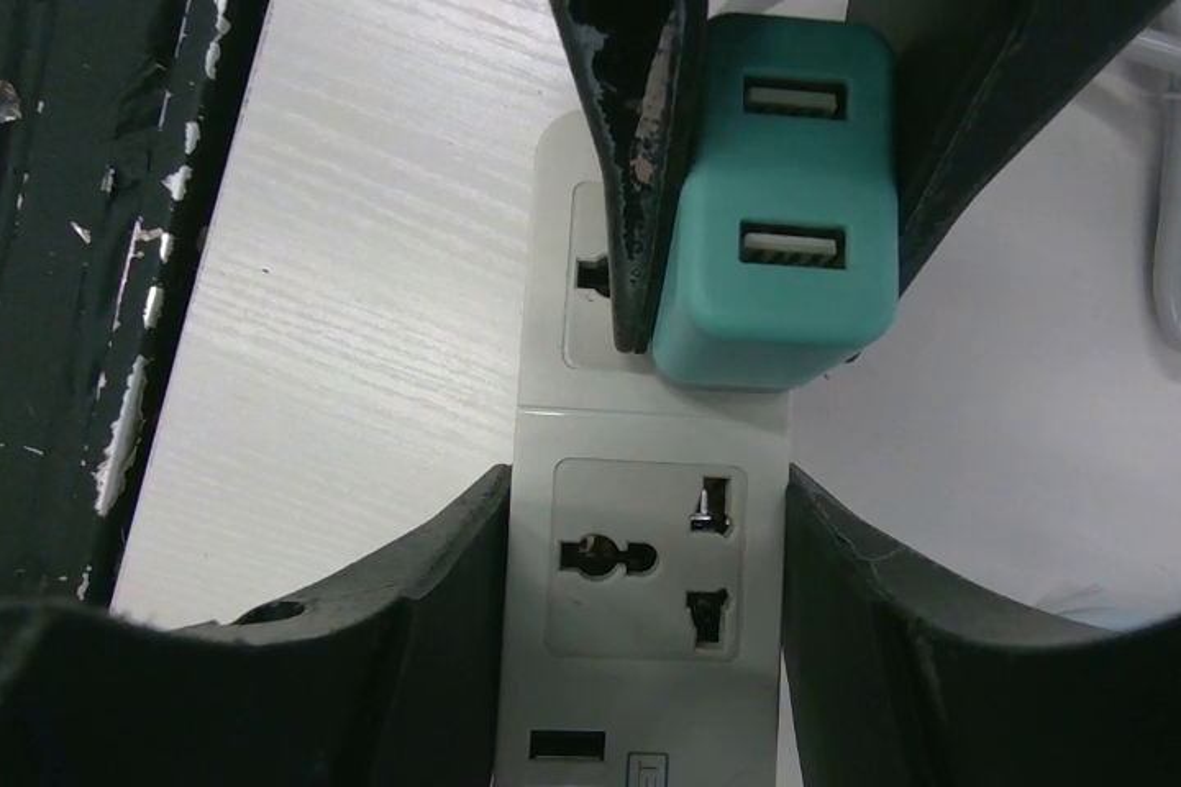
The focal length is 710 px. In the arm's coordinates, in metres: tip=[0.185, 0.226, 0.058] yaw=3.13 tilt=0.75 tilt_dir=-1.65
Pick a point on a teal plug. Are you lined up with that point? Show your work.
Teal plug: pixel (776, 213)
Spot straight below the gripper: (644, 475)
Error right in the picture ≈ 0.010 m
Error up in the picture ≈ 0.046 m
Picture right, in the arm's axes = (cos(yaw), sin(yaw)) = (cos(3.13), sin(3.13)) = (-1.000, 0.012)
Picture up, in the arm's axes = (-sin(yaw), cos(yaw)) = (-0.012, -1.000)
Move = error right · picture right + error up · picture up = 0.010 · (-1.000, 0.012) + 0.046 · (-0.012, -1.000) = (-0.011, -0.046) m
New position = tip + move = (0.185, 0.226) + (-0.011, -0.046) = (0.174, 0.180) m
Length of the move = √((-0.011)² + (-0.046)²) = 0.047 m
Lined up (within 0.02 m)? 0.047 ≥ 0.02, so no
